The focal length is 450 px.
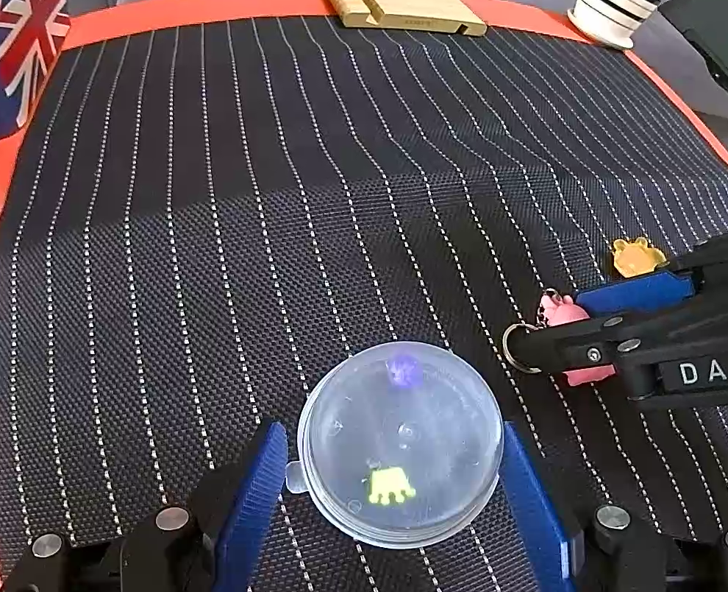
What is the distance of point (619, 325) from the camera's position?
0.125 metres

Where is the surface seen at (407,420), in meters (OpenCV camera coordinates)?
(0.010, 0.031, 0.108)

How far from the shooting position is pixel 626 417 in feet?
0.570

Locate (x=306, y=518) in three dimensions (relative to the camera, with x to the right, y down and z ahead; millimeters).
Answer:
(-20, 73, 137)

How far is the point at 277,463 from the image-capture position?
0.347 ft

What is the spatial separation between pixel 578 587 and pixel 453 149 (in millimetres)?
226

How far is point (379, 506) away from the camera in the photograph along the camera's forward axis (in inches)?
3.88

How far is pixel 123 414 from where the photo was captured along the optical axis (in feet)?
0.470

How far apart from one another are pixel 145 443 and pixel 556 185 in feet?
0.788

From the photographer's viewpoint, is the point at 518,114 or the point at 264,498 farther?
the point at 518,114

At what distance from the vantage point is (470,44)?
0.331 metres

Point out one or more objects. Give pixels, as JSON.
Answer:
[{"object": "clear round plastic container", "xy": [399, 444]}]

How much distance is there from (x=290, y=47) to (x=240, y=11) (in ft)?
0.269

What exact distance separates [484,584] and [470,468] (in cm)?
6.3

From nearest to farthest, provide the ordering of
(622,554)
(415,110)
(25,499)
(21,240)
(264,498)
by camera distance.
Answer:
(622,554) < (264,498) < (25,499) < (21,240) < (415,110)

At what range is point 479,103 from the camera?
27.8 centimetres

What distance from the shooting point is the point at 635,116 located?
12.94 inches

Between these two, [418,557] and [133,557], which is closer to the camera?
[133,557]
